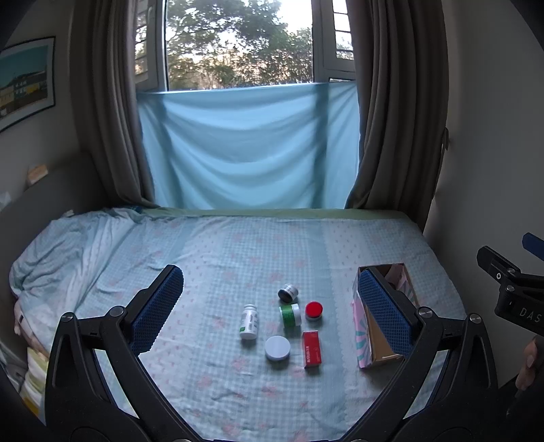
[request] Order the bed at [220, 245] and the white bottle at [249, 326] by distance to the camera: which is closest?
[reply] Of the two, the bed at [220, 245] and the white bottle at [249, 326], the one nearest the camera is the white bottle.
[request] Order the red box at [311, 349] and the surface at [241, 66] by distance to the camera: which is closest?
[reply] Of the two, the red box at [311, 349] and the surface at [241, 66], the one nearest the camera is the red box at [311, 349].
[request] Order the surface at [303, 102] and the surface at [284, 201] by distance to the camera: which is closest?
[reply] Of the two, the surface at [303, 102] and the surface at [284, 201], the one nearest the camera is the surface at [303, 102].
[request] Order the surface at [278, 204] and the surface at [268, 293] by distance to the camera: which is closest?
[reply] Of the two, the surface at [278, 204] and the surface at [268, 293], the one nearest the camera is the surface at [268, 293].
